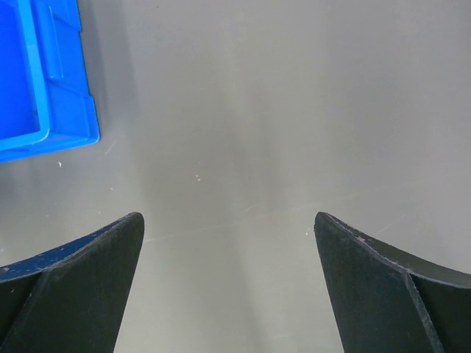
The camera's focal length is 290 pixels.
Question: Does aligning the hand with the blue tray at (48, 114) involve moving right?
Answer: No

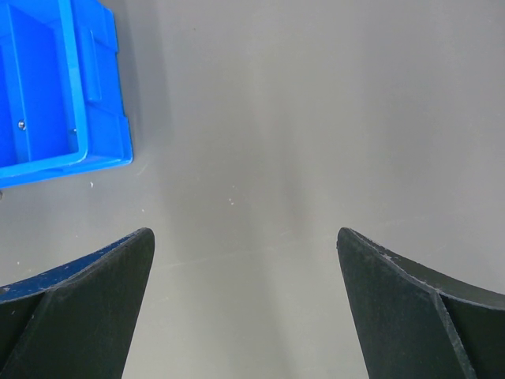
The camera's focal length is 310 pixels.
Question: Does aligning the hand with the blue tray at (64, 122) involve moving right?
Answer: No

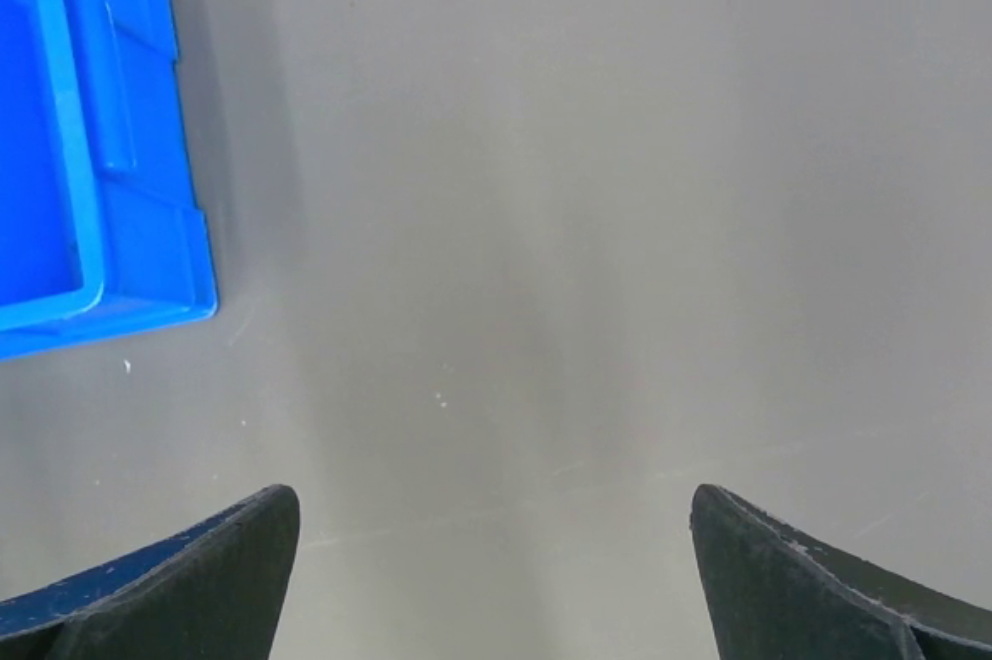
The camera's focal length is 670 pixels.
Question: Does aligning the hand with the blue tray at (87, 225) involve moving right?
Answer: No

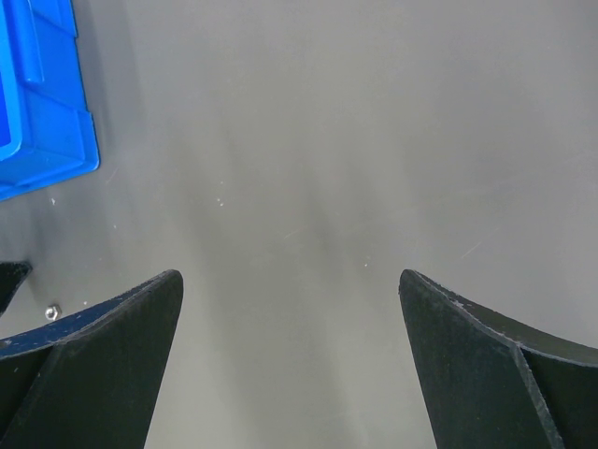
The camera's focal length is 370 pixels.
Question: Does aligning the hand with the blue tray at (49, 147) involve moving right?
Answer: No

